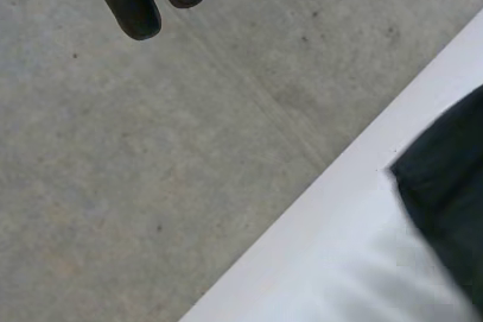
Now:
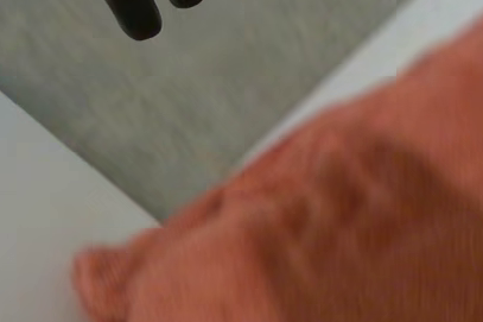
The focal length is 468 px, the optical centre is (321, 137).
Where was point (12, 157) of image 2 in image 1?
out of view
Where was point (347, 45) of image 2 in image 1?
[172, 311]
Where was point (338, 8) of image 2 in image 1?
[162, 279]
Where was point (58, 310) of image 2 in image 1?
out of view
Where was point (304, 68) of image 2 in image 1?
out of view
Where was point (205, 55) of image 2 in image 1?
out of view
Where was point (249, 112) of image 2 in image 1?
out of view
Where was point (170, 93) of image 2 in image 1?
out of view
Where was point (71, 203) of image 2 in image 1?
out of view
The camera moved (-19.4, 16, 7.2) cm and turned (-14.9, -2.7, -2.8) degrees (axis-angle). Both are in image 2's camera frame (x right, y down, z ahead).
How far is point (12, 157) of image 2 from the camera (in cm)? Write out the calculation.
In image 1: out of view, so can't triangulate
Depth ~ 39.3 cm
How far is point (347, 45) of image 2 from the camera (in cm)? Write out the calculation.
In image 1: (172, 311)
Lens distortion: small
Without the rotation = (172, 311) rotated by (14.9, 2.7, 2.8) degrees = (199, 174)
Parallax in x = 199 - 347 = -148 px
Pixels from centre = 199 - 321 = -122 px
Depth = (focal length * move right - pixels from centre * move ahead) / parallax = (468 * (-19.4) - (-122) * 7.2) / (-148) = (-9079.2 - (-878.4)) / (-148) = -8200.8 / (-148) = 55.4 cm
